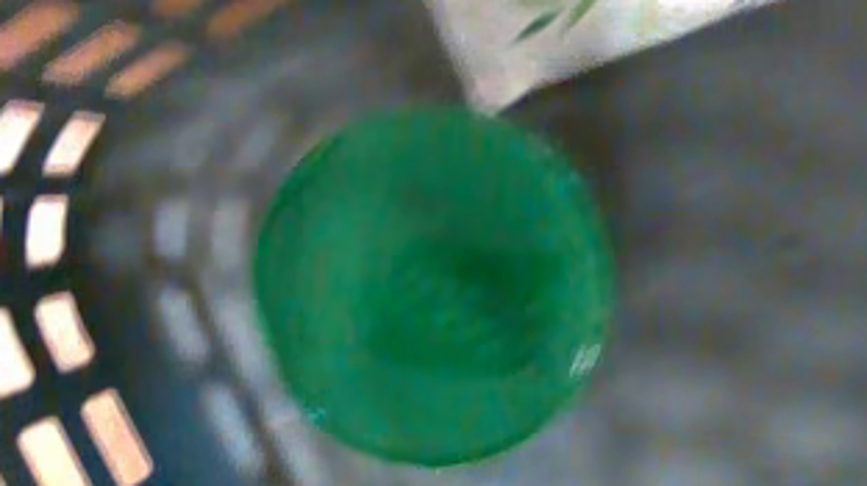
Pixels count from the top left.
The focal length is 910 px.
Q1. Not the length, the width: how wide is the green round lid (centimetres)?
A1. 6.3

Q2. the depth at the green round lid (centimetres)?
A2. 16.1

